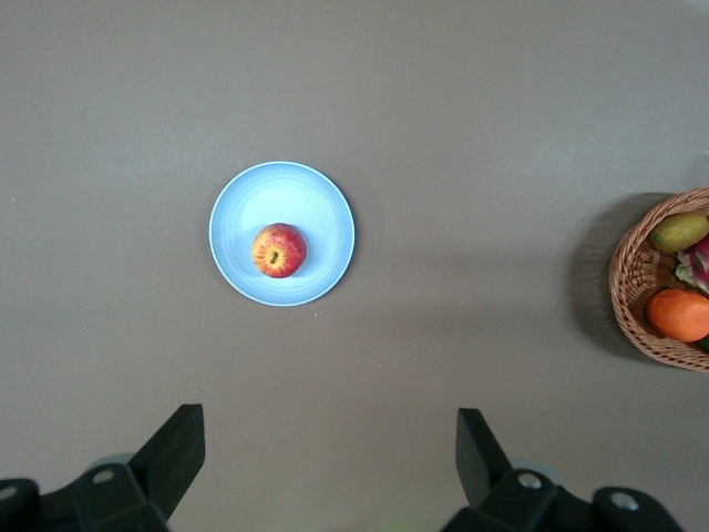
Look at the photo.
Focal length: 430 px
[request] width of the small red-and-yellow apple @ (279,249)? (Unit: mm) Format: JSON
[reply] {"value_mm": 73}
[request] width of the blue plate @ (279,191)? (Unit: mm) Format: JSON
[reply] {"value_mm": 200}
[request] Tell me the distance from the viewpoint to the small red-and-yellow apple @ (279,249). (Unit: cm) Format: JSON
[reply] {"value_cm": 55.6}
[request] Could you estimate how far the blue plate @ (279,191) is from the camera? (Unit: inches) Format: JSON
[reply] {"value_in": 23.5}
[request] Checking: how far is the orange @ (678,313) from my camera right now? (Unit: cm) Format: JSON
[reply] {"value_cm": 56.4}
